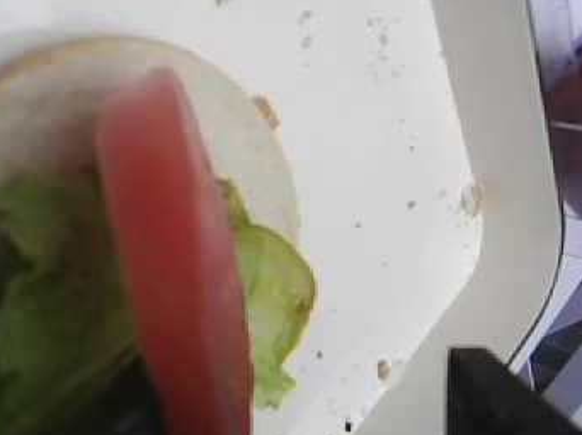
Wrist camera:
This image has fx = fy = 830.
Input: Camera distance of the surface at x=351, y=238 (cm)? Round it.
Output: 22 cm from the camera.
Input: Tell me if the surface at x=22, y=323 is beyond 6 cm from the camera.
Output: yes
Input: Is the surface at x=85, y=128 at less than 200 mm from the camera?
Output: yes
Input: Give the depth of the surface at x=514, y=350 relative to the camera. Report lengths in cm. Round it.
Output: Approximately 26 cm.
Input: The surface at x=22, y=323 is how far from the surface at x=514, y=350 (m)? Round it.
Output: About 0.18 m.
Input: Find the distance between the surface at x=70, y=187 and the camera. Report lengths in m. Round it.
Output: Close to 0.14 m.
